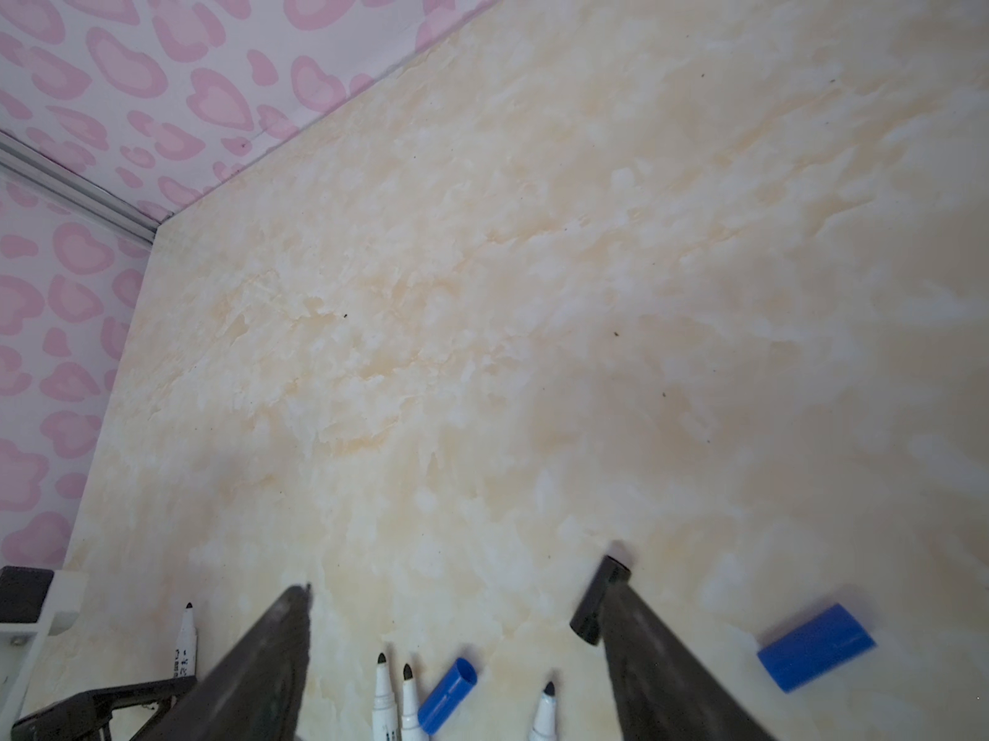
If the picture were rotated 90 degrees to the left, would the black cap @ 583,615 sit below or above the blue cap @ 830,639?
below
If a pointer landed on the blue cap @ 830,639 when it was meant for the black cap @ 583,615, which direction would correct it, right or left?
left
